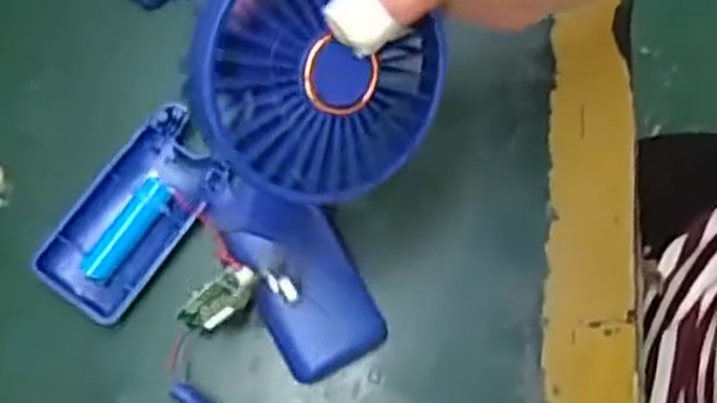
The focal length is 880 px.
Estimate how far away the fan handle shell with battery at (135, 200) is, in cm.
37.9
